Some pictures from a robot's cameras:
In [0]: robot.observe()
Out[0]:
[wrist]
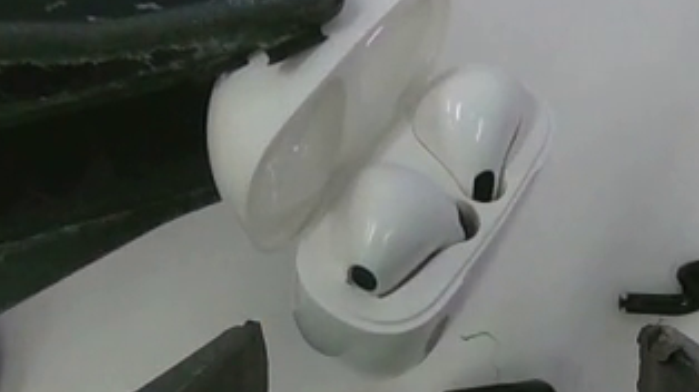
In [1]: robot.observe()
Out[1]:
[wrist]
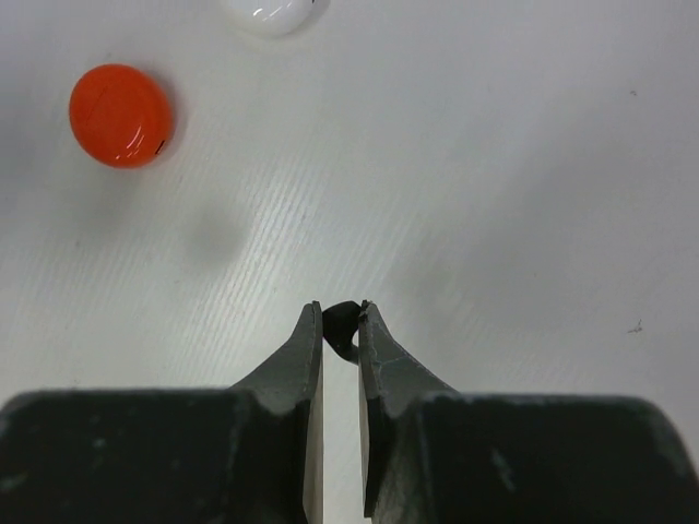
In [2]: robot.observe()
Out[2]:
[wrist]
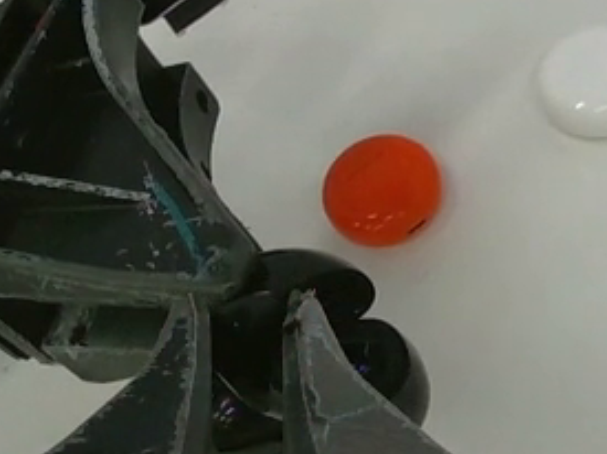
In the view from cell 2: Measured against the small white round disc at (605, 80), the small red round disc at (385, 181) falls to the left in the image.
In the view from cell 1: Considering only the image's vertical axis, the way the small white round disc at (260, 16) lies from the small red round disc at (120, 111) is up.
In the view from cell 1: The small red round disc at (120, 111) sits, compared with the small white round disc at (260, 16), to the left in the photo.
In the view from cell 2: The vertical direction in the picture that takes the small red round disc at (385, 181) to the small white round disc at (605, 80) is up.
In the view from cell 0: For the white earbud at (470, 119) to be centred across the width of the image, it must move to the left.
